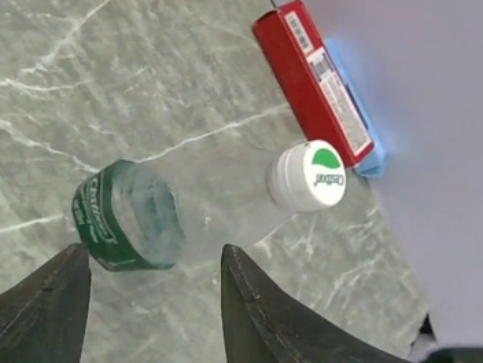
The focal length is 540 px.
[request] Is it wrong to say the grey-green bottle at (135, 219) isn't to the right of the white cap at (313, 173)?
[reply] no
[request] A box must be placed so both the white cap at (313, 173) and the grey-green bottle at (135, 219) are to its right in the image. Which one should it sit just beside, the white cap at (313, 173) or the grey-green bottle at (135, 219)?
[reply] the grey-green bottle
